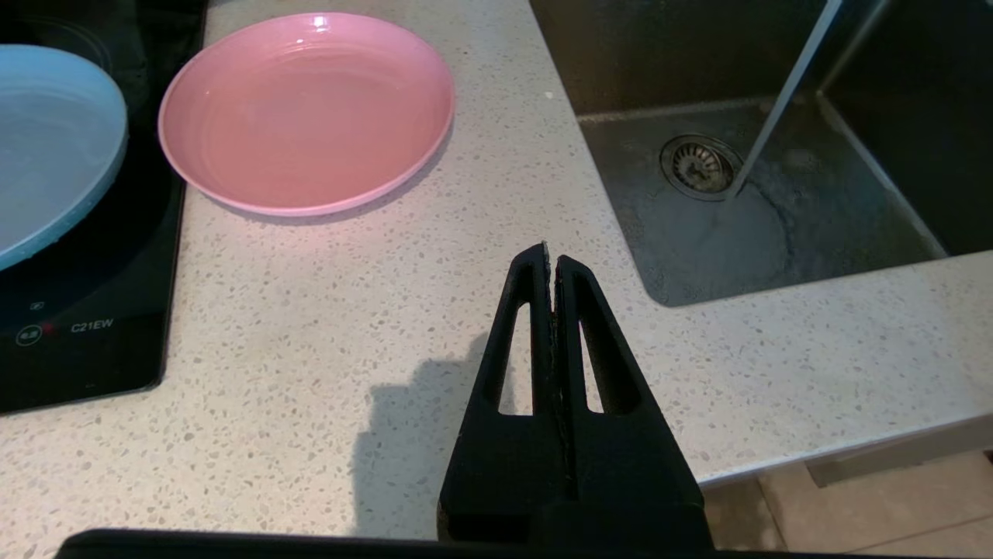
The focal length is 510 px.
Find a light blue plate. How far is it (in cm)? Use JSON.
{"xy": [64, 109], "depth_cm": 34.6}
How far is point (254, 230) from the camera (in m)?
0.32
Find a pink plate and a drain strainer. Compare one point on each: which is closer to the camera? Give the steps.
Pink plate: pixel (308, 109), depth ~ 37.6 cm
Drain strainer: pixel (698, 160), depth ~ 68.7 cm
Comparison: 37.6 < 68.7
Closer: pink plate
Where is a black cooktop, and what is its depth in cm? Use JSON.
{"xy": [88, 292], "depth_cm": 29.2}
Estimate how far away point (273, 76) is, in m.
0.39
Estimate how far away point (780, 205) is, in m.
0.65
